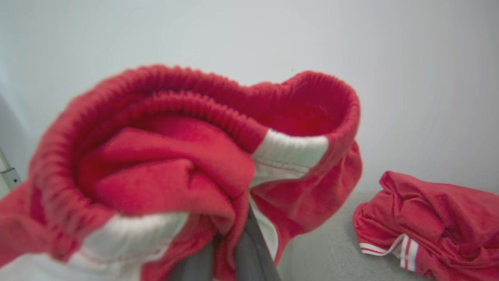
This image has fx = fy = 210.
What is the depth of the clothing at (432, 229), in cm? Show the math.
Physical span ≈ 10.9 cm
Edges: (423, 275), (442, 184)
Apparent span = √((442 − 423)² + (275 − 184)²) = 93 px
Distance from the camera = focal length × physical span / apparent span = 210 × 10.9 / 93 = 24.6 cm
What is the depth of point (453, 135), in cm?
55.8
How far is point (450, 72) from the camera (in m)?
0.50
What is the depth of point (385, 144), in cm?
60.5
